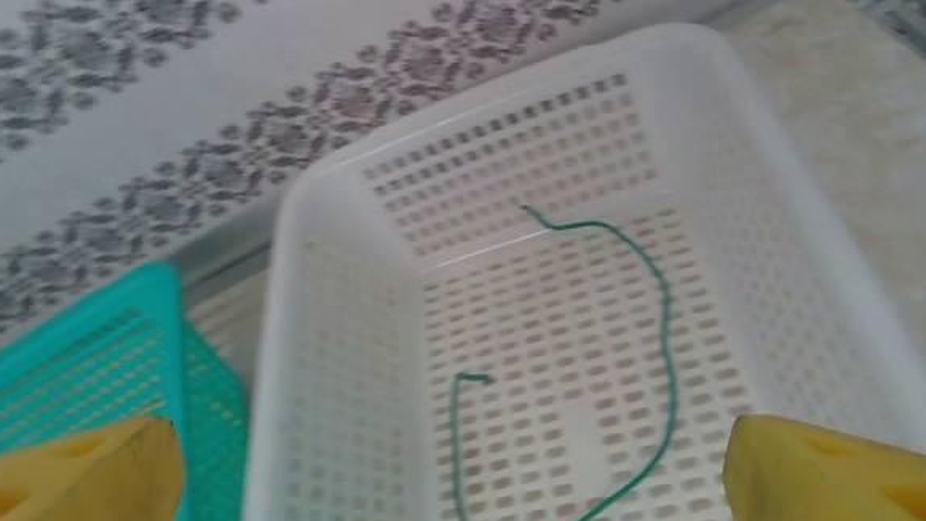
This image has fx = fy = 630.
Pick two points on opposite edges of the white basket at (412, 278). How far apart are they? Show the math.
Actual size ≈ 27.5 cm
Opposite edges: (268, 308), (884, 303)
Apparent size = √((884 - 268)² + (308 - 303)²) = 616 px
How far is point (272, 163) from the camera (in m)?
0.495
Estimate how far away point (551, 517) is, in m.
0.314
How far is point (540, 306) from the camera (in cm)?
38.2
